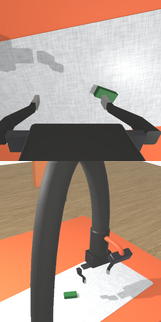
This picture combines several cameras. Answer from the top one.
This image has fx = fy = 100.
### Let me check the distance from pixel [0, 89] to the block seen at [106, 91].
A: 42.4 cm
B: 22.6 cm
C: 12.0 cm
B

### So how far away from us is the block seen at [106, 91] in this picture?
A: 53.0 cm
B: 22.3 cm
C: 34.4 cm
B

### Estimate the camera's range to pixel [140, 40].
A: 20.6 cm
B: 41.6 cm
A

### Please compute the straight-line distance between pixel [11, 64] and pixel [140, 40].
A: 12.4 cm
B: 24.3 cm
B

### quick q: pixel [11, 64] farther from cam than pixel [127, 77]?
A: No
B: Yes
A

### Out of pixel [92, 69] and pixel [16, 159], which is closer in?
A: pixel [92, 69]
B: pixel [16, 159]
A

